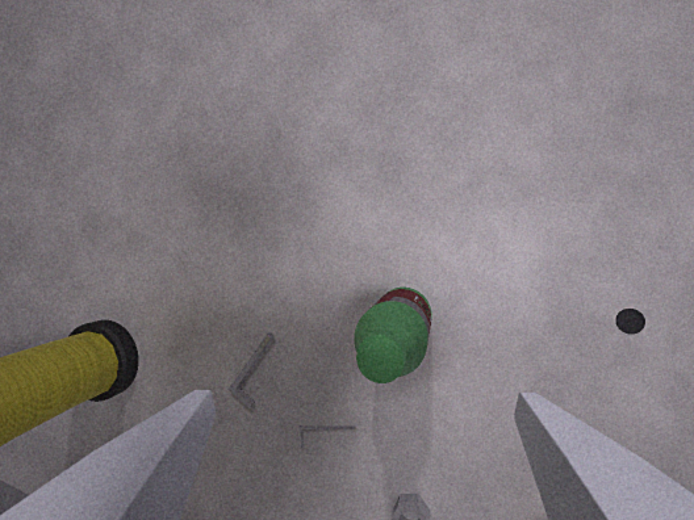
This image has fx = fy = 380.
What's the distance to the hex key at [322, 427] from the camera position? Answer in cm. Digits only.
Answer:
39.2
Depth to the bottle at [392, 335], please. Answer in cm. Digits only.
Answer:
23.8
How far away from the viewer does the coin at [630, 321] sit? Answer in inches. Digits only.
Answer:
12.4
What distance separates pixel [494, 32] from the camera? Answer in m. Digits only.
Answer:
0.329
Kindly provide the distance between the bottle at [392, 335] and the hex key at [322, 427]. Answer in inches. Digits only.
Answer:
8.1
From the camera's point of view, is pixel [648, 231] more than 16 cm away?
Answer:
Yes
